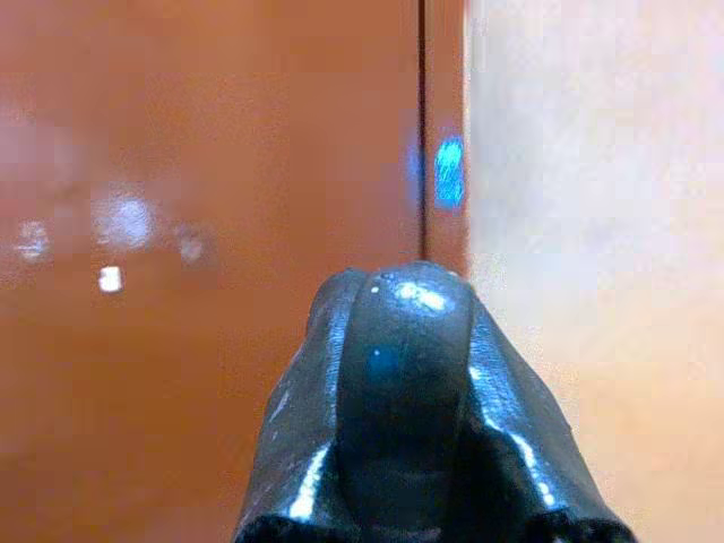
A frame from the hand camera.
distance camera to point (408,324) = 58 millimetres.
distance camera to point (380,344) = 58 millimetres.
distance camera to point (358,471) = 55 millimetres.
distance camera to point (457,458) = 61 millimetres.
distance camera to point (509,394) = 63 millimetres.
distance camera to point (422,281) = 61 millimetres.
